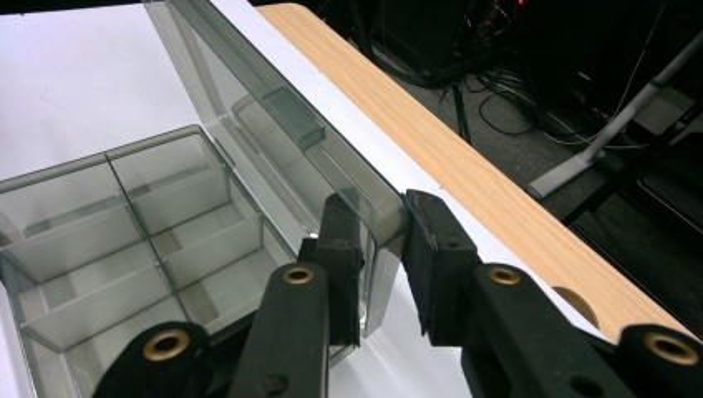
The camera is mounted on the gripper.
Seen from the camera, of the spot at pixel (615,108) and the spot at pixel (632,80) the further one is the spot at pixel (615,108).
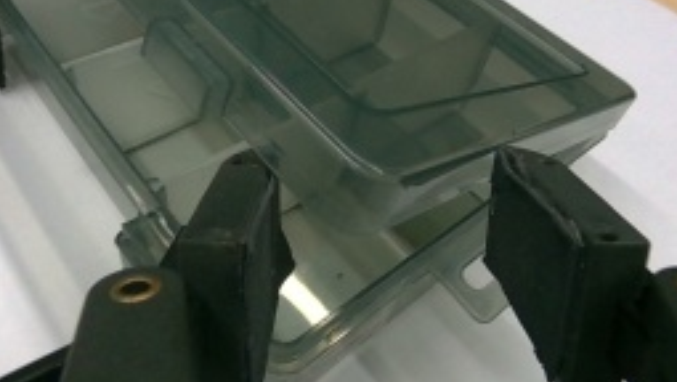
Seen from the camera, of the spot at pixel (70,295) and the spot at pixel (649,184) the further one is the spot at pixel (649,184).
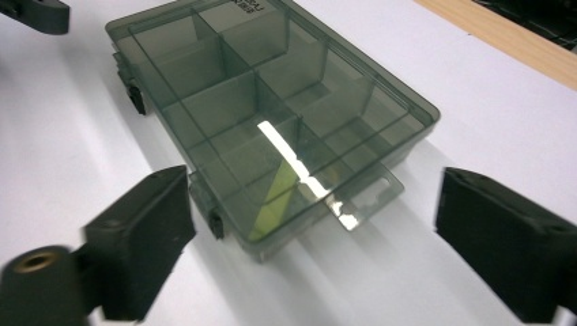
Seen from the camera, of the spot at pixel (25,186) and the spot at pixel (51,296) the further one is the spot at pixel (25,186).
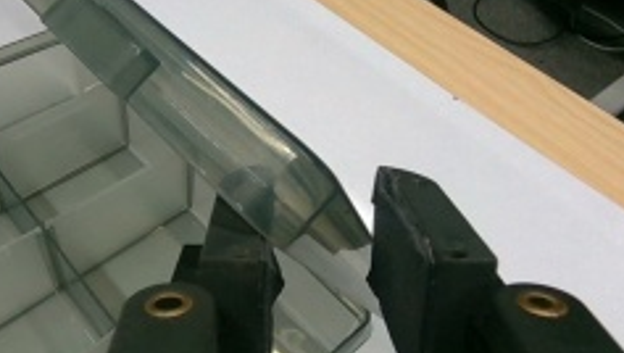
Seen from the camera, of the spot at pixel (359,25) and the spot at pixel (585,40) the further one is the spot at pixel (585,40).
